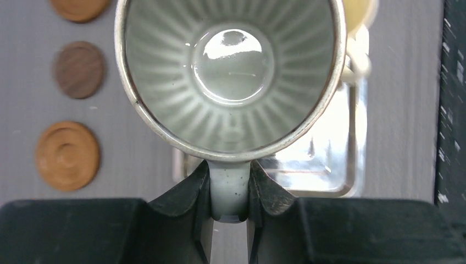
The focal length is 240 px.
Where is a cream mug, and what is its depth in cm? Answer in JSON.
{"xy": [230, 63], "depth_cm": 14.1}
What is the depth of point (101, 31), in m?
0.369
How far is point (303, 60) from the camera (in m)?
0.119
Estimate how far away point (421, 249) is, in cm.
3.0
